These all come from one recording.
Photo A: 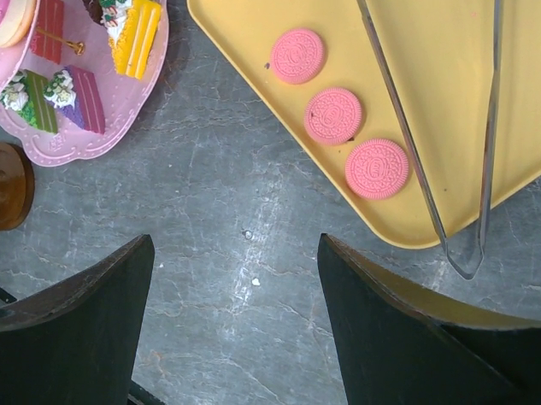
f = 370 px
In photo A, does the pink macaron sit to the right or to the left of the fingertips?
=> right
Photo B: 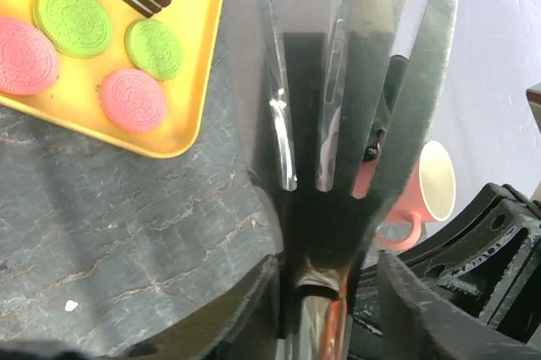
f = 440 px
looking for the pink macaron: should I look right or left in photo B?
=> left
